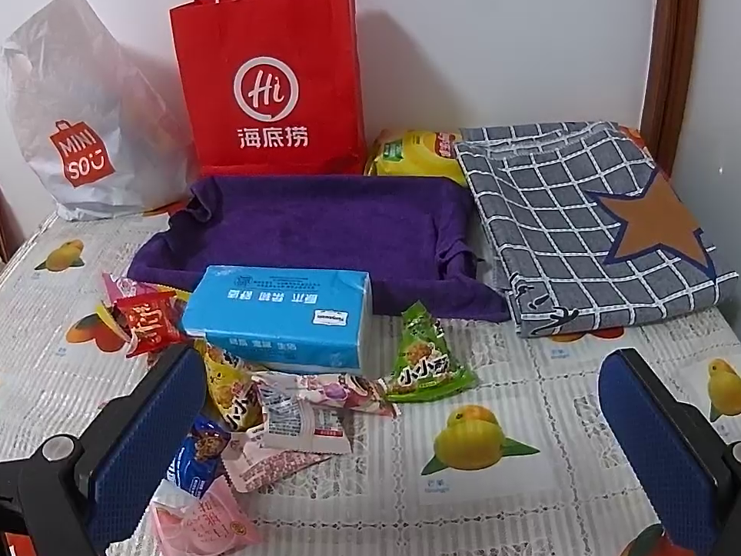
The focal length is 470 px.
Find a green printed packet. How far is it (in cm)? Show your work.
Position in the image: (423, 373)
Opposite edges: (383, 386), (446, 342)
Size in the image = √((446 - 383)² + (386 - 342)²) = 77 px
Real size ≈ 6.2 cm
Distance from the camera = focal length · real size / size in the image = 470 · 6.2 / 77 = 37.8 cm
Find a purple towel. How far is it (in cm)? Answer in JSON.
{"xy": [398, 231], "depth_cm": 55.6}
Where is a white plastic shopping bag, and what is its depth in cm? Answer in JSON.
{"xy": [99, 138], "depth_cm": 52.5}
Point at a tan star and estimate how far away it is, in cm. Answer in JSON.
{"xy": [654, 221], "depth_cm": 50.2}
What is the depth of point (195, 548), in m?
0.230
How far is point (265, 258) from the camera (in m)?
0.516
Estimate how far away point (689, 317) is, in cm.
42.3
